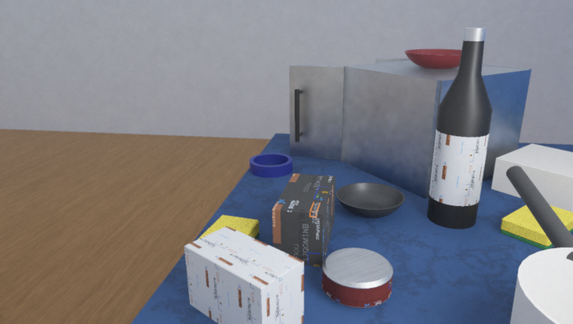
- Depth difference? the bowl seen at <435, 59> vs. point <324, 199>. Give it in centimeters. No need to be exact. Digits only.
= 23
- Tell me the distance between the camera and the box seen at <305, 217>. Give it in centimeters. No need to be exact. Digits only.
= 56
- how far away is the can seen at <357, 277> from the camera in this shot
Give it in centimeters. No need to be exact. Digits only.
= 50
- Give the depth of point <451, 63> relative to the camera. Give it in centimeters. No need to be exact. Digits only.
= 84
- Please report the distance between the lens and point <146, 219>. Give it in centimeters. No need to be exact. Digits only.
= 220
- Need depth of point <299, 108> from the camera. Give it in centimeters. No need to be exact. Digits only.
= 95
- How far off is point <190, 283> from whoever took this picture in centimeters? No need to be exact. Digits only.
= 50
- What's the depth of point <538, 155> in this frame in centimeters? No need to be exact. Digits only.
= 82
